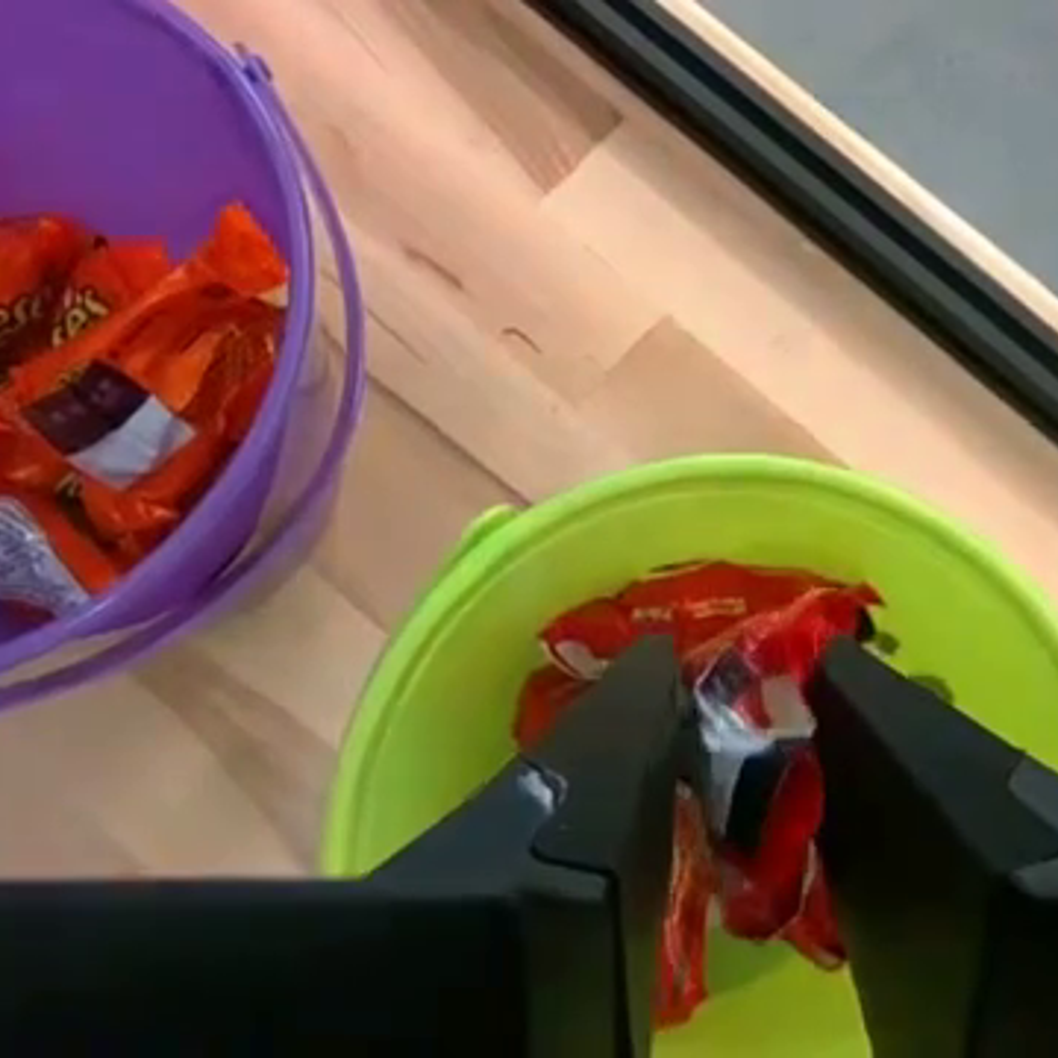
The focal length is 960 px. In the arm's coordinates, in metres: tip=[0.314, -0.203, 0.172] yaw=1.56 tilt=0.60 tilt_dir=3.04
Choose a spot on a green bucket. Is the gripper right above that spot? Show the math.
Green bucket: pixel (703, 559)
Going straight down, the gripper lands at: (667, 731)
Error right in the image ≈ 0.003 m
Error up in the image ≈ 0.034 m
Image right, in the arm's axes = (cos(yaw), sin(yaw)) = (cos(1.56), sin(1.56)) = (0.011, 1.000)
Image up, in the arm's axes = (-sin(yaw), cos(yaw)) = (-1.000, 0.011)
Move = error right × image right + error up × image up = 0.003 × (0.011, 1.000) + 0.034 × (-1.000, 0.011) = (-0.034, 0.003) m
Target = tip + move = (0.314, -0.203) + (-0.034, 0.003) = (0.280, -0.200) m
Distance to move = √((-0.034)² + 0.003²) = 0.034 m
Lined up (within 0.02 m)? 0.034 ≥ 0.02, so no
